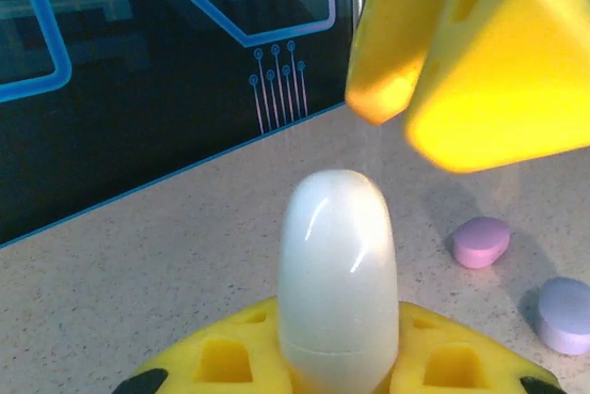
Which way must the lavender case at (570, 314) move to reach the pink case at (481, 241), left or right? Left.
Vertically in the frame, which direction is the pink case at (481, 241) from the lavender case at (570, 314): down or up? Up.
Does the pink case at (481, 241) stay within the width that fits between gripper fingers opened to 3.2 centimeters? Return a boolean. False
